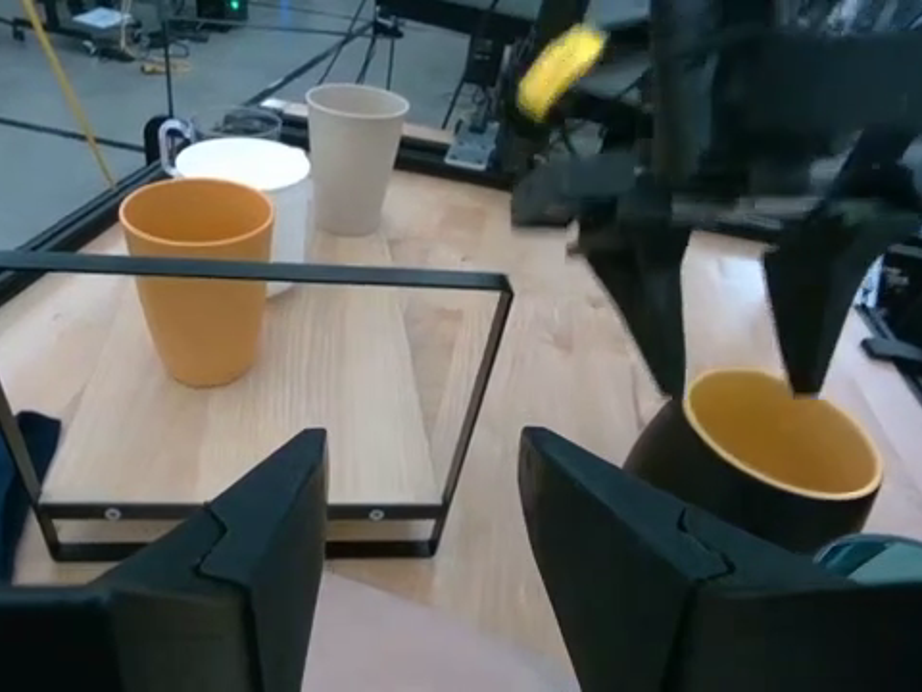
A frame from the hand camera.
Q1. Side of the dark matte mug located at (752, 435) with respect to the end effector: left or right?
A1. right

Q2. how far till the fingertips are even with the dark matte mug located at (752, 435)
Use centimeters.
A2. 21

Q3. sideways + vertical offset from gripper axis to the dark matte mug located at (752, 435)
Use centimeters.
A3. right by 20, down by 10

